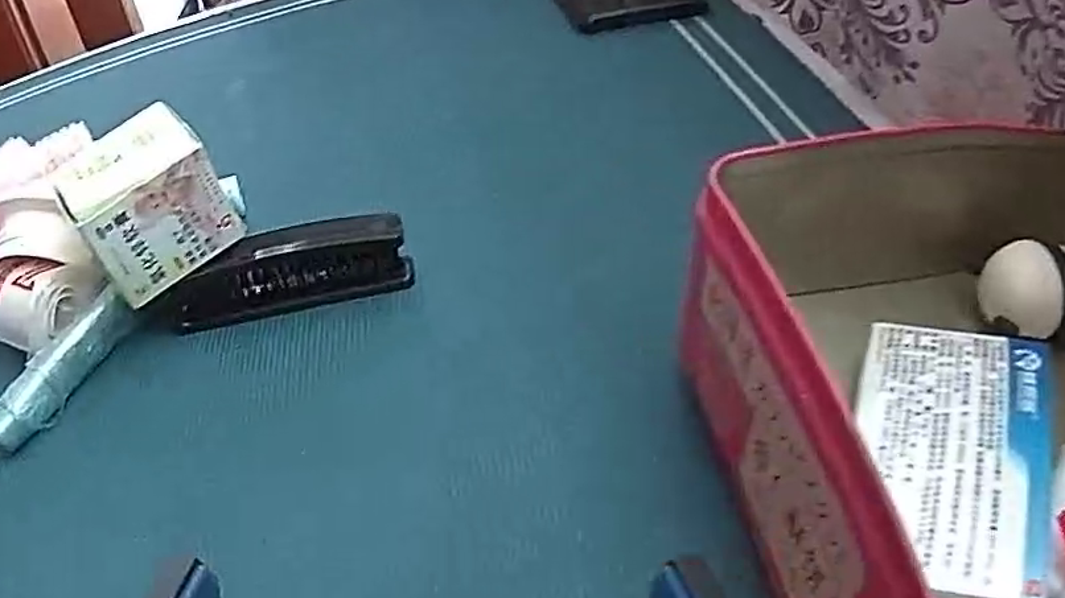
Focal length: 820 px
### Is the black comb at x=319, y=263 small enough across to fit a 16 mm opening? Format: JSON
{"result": false}

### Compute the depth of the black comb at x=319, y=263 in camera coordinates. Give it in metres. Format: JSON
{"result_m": 0.29}

